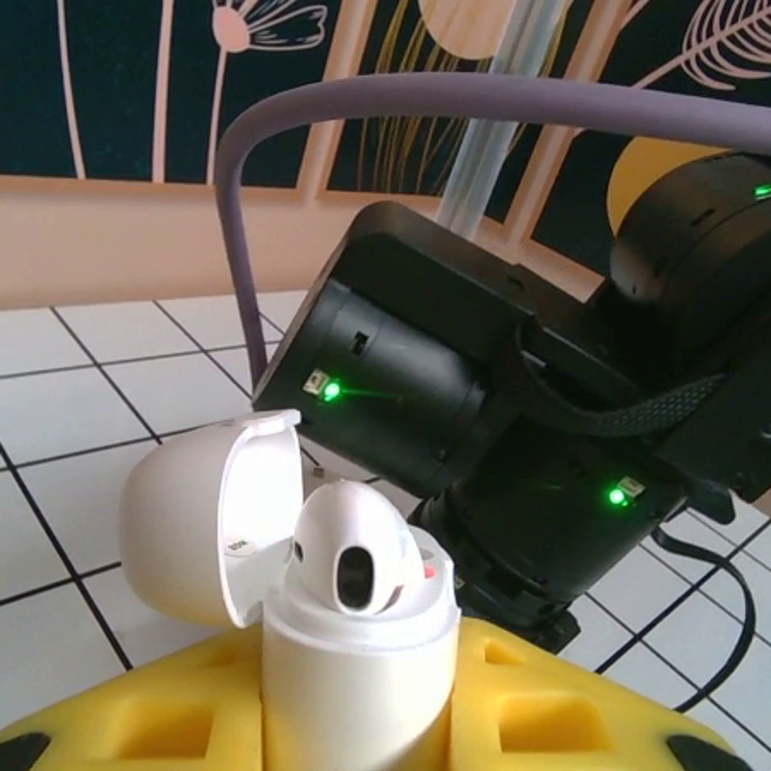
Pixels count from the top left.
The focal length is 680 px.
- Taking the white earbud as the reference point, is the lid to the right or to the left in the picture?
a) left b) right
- a
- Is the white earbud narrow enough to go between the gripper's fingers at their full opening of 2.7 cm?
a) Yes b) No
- a
